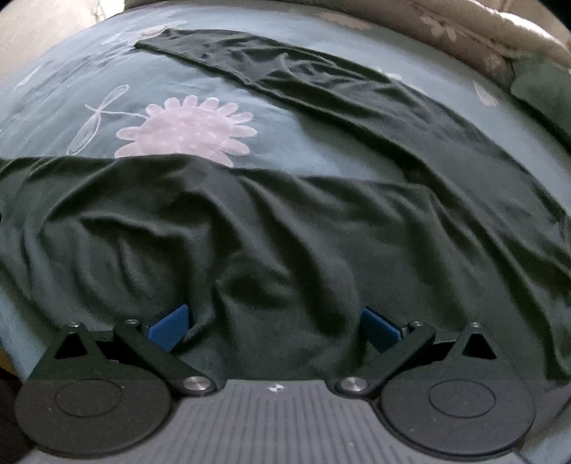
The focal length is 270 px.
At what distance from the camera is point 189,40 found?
35.0cm

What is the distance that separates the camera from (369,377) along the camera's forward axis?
6.1 centimetres

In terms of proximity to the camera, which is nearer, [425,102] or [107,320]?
[107,320]

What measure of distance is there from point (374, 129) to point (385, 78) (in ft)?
0.499

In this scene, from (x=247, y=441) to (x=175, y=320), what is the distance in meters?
0.081

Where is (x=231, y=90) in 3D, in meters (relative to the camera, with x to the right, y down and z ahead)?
(-0.056, -0.181, 0.270)

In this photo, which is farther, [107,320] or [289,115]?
[289,115]

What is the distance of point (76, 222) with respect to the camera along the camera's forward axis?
0.560 feet

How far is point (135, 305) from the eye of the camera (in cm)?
14.5

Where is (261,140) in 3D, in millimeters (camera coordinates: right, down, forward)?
(-16, -94, 225)

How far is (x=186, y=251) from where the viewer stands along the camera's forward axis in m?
0.158

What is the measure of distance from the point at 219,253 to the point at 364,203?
0.109 metres

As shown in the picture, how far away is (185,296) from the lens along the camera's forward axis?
0.484ft

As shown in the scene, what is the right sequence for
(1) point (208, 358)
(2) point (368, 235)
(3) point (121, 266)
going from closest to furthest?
(1) point (208, 358) → (3) point (121, 266) → (2) point (368, 235)

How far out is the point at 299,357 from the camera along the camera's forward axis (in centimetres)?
13.8

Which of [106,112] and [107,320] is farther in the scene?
[106,112]

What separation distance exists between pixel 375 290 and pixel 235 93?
0.834 ft

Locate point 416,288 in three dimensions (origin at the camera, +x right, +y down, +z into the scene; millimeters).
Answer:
(94, 29, 163)

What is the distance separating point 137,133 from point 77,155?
7.3 cm

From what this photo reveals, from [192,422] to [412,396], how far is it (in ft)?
0.163

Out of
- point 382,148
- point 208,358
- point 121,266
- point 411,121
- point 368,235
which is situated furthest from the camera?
point 411,121

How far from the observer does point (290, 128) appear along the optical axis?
237mm

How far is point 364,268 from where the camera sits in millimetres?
167
